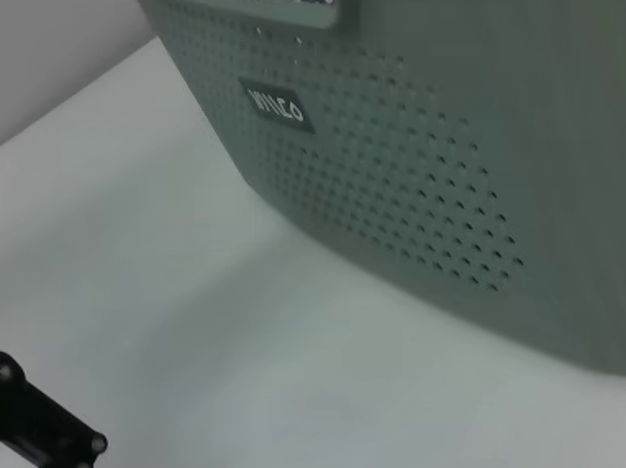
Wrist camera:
Given the small black label at x=281, y=105 and the surface at x=331, y=48, return the one closer to the camera. Answer: the surface at x=331, y=48
the surface at x=15, y=259 further from lens than the surface at x=625, y=15
Return a boolean. Answer: true
What's the camera's distance to the surface at x=397, y=238? Answer: 0.432 m
how far away is the surface at x=226, y=102 from the camera in this shot Answer: 0.501 m
Estimate the camera's range to the surface at x=343, y=306. Answer: 0.481 m
i need the depth for the surface at x=228, y=123 Answer: 0.526 m
